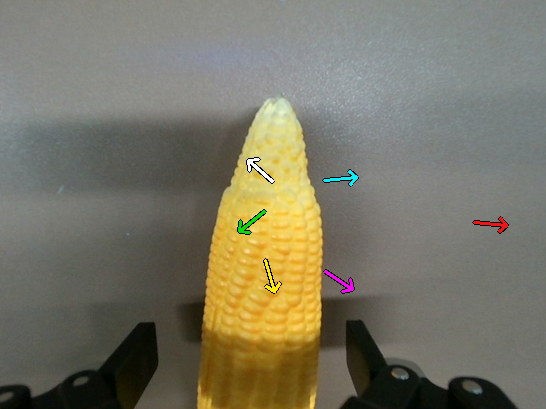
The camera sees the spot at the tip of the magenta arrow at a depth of 153 mm.
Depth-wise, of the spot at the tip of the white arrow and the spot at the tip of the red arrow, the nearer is the spot at the tip of the white arrow.
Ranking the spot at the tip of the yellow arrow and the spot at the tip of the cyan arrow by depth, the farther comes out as the spot at the tip of the cyan arrow.
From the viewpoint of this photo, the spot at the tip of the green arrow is 112 mm away.
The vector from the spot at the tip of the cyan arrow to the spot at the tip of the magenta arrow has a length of 52 mm.
